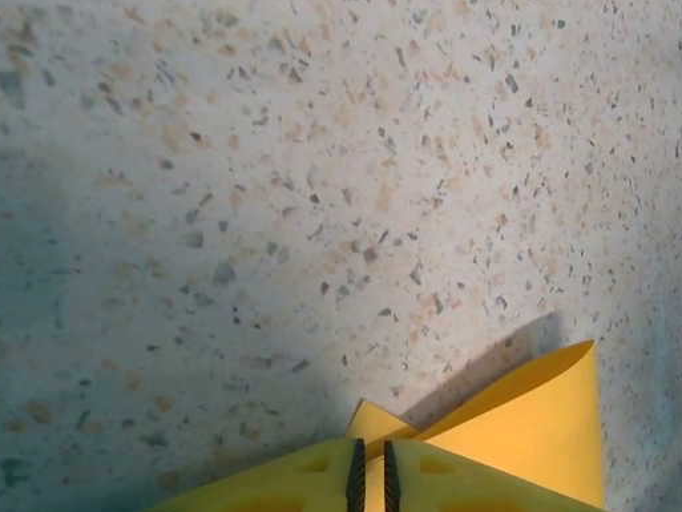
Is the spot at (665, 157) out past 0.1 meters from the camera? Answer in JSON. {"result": true}
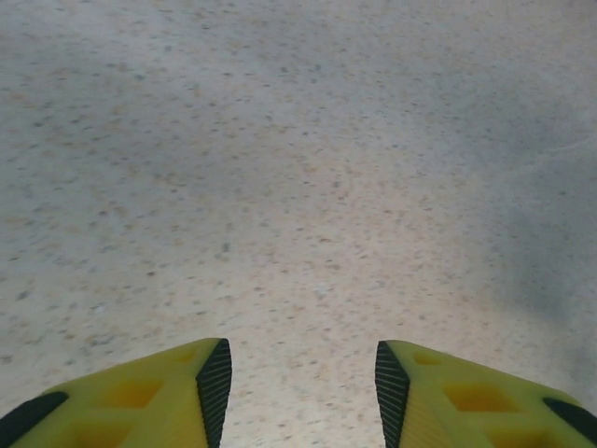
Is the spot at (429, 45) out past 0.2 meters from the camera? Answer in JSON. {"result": true}
